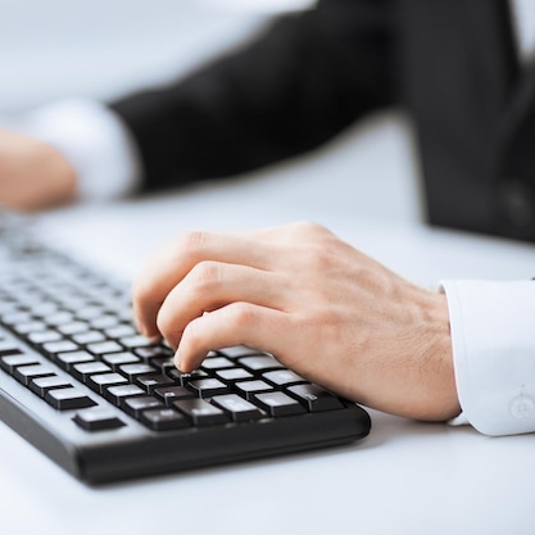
As the crow flies, the keyboard key at 316,398 to the black keyboard at 69,350 is 13.0 cm.
